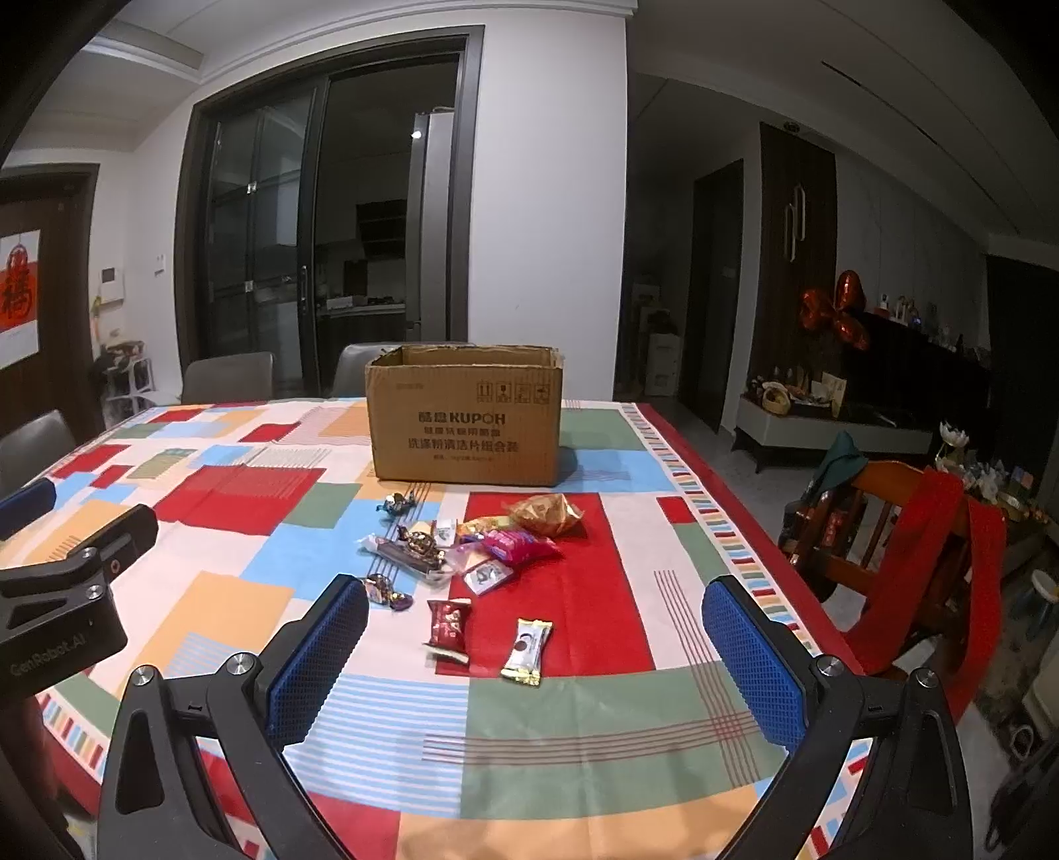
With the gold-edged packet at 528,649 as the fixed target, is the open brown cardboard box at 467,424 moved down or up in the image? down
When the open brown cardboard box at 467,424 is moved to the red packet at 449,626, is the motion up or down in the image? down
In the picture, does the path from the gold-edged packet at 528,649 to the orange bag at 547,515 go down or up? up
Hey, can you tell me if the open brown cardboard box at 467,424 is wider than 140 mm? yes
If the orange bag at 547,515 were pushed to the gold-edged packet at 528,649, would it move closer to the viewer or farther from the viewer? closer
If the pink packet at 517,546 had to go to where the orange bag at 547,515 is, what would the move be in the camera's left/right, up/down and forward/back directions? 27 mm right, 22 mm up, 43 mm forward
